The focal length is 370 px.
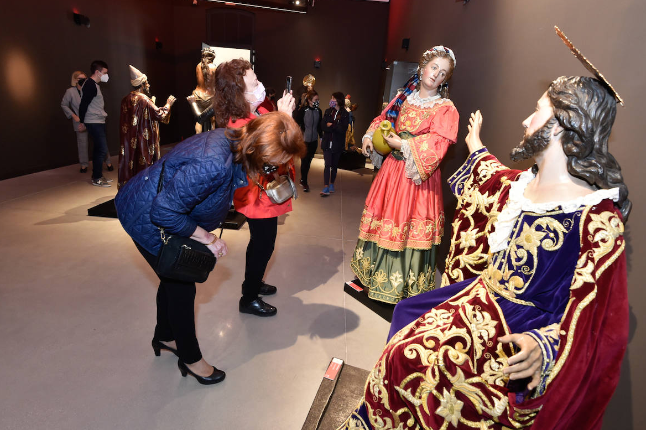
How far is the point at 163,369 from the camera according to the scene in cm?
214

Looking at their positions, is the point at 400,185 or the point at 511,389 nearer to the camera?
the point at 511,389

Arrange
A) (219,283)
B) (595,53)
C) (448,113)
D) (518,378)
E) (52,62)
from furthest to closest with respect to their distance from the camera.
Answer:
(52,62) → (219,283) → (448,113) → (595,53) → (518,378)

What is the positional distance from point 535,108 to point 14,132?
668 centimetres

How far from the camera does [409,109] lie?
2455mm

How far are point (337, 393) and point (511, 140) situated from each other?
6.27 ft

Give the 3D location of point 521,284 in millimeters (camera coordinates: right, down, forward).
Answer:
(653, 228, 1215)

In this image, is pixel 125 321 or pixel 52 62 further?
pixel 52 62

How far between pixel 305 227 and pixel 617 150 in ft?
11.4

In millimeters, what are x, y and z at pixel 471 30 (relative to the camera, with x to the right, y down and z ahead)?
(1303, -1614, 3315)

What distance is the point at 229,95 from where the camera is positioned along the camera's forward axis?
2244mm

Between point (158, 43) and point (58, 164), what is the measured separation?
4320mm

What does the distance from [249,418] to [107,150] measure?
210 inches

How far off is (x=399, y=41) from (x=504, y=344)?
6892 millimetres

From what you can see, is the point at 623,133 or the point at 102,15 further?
the point at 102,15

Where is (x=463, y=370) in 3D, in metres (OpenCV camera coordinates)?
(0.44, 0.48, 1.14)

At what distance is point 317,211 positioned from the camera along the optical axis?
210 inches

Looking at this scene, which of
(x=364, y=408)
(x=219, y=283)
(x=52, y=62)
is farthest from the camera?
(x=52, y=62)

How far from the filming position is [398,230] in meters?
2.52

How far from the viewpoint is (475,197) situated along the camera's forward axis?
1604 millimetres

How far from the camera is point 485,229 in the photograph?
4.91 ft

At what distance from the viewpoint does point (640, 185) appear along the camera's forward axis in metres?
1.39

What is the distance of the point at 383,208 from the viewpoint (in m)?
2.59
